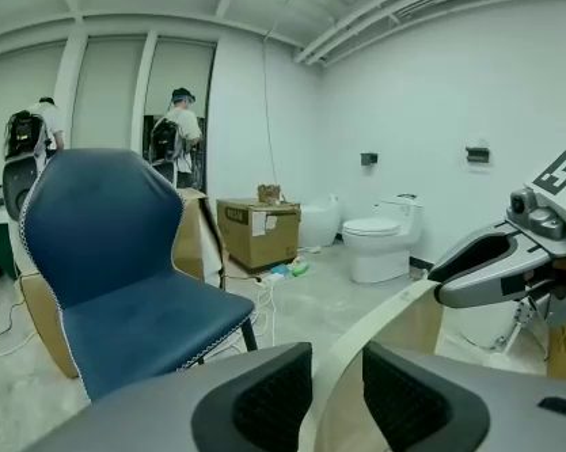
**Which lies at the greater depth: pixel column 308, row 151 or pixel column 239, row 331?**
Pixel column 308, row 151.

**Compare pixel column 501, row 259 with pixel column 367, row 133: which one is closer to the camera?**
Pixel column 501, row 259.

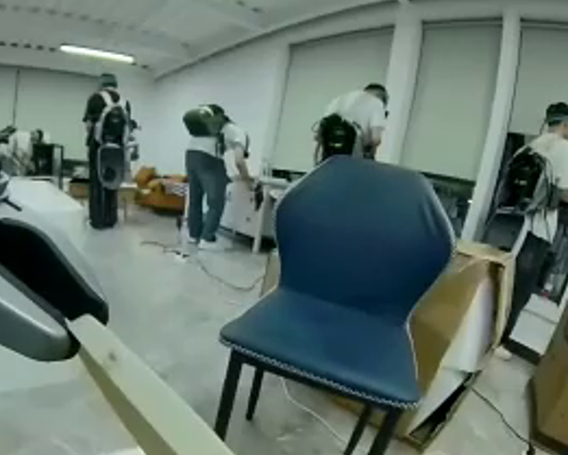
**Which lies at the greater depth: pixel column 399, row 443 or pixel column 453, row 421?**
Pixel column 453, row 421.

**Compare pixel column 116, row 273 with pixel column 314, row 194: which one is closer to the camera?**
Pixel column 314, row 194.

